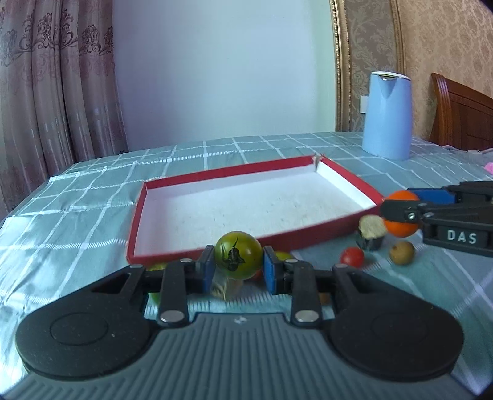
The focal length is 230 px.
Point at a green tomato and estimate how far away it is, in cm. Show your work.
Pixel: (237, 252)
Opposite edges: (221, 237), (256, 272)
Apparent size = sqrt((256 - 221)**2 + (272 - 237)**2) = 49 px
Real size ~ 3.1 cm
Distance from the camera = focal length * real size / apparent size = 230 * 3.1 / 49 = 14.6 cm
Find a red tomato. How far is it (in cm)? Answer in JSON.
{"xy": [353, 256], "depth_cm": 20.0}
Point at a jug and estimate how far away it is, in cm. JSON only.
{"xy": [387, 131], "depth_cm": 49.3}
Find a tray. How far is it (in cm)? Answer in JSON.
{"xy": [295, 203], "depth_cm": 33.4}
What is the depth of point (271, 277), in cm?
10.4
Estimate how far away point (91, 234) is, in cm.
28.0
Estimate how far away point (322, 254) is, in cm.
23.4
